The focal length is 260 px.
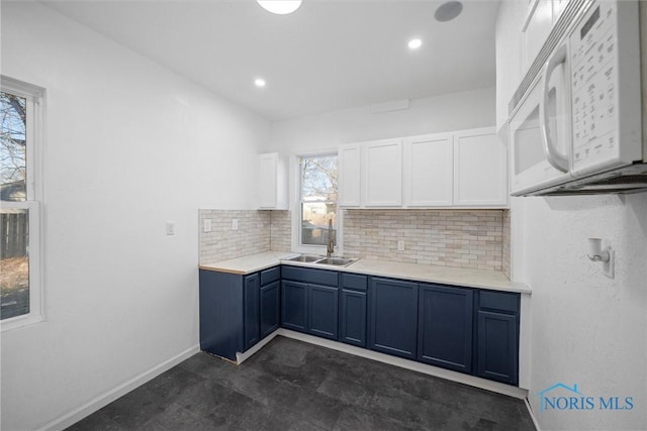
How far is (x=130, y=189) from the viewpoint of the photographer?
7.06 ft

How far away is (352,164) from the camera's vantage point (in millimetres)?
2990

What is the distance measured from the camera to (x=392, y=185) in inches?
109

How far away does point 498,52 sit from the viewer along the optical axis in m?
1.76

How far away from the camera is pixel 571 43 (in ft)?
1.92

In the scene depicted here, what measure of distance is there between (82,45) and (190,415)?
9.05 feet

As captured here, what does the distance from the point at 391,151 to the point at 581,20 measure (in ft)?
7.37

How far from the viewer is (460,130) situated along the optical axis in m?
2.58

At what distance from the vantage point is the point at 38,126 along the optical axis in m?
1.71

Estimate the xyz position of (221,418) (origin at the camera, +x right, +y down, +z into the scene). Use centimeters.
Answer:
(-72, 144, 185)

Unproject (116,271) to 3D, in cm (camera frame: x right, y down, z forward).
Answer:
(-162, 44, 205)

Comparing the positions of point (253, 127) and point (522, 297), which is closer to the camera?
point (522, 297)

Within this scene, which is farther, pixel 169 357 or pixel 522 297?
pixel 169 357

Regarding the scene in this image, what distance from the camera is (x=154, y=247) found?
232 centimetres

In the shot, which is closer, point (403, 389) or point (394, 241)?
point (403, 389)

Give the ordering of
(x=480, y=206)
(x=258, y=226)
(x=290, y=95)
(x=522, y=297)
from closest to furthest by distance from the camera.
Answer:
(x=522, y=297) < (x=480, y=206) < (x=290, y=95) < (x=258, y=226)

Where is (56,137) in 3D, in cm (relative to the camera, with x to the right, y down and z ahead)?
(-178, -52, 173)

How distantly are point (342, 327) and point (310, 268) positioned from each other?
68 cm

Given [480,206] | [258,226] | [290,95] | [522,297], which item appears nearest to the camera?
[522,297]

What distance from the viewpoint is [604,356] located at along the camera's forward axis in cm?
103

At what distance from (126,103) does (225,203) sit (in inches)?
51.9

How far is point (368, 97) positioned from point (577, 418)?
9.83 ft

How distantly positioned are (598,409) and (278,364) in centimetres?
219
